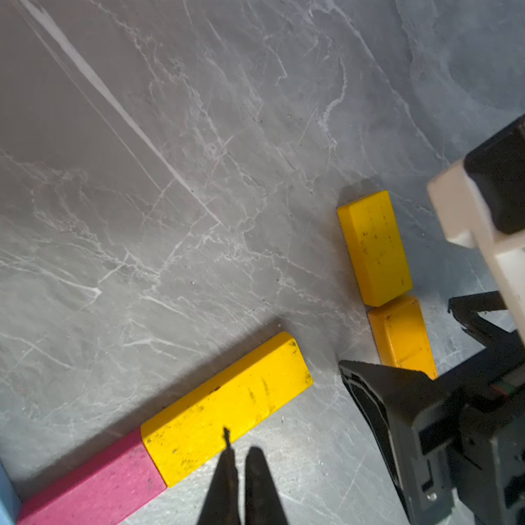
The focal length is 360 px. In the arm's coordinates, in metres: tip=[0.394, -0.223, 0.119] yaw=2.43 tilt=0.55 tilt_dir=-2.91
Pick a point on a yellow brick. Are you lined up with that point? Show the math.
Yellow brick: pixel (246, 393)
Spot straight below the gripper: (179, 360)
Offset right in the image: about 0.033 m
Offset up in the image: about -0.017 m
Image right, in the arm's axes = (cos(yaw), sin(yaw)) = (cos(2.43), sin(2.43)) = (-0.757, 0.653)
Image up, in the arm's axes = (-sin(yaw), cos(yaw)) = (-0.653, -0.757)
Move = offset right * image right + offset up * image up = 0.033 * (-0.757, 0.653) + (-0.017) * (-0.653, -0.757) = (-0.014, 0.034) m
Goal = tip + move = (0.394, -0.223) + (-0.014, 0.034) = (0.380, -0.189) m
Distance to move = sqrt((-0.014)^2 + 0.034^2) = 0.037 m
Lined up (within 0.02 m)? 0.037 >= 0.02, so no
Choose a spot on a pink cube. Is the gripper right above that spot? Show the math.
Pink cube: pixel (90, 500)
Spot straight below the gripper: (179, 360)
Offset right in the image: about -0.045 m
Offset up in the image: about -0.055 m
Image right, in the arm's axes = (cos(yaw), sin(yaw)) = (cos(2.43), sin(2.43)) = (-0.757, 0.653)
Image up, in the arm's axes = (-sin(yaw), cos(yaw)) = (-0.653, -0.757)
Move = offset right * image right + offset up * image up = -0.045 * (-0.757, 0.653) + (-0.055) * (-0.653, -0.757) = (0.070, 0.012) m
Goal = tip + move = (0.394, -0.223) + (0.070, 0.012) = (0.464, -0.211) m
Distance to move = sqrt(0.070^2 + 0.012^2) = 0.071 m
Lined up (within 0.02 m)? 0.071 >= 0.02, so no
